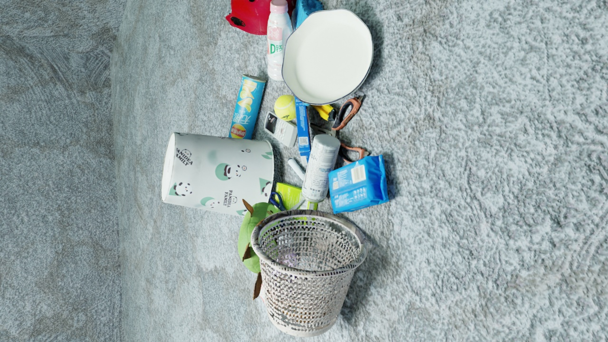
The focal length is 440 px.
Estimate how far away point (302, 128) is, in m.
0.988
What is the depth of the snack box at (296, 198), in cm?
107.2
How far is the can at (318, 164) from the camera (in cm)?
95.0
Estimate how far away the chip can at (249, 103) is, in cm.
127.1
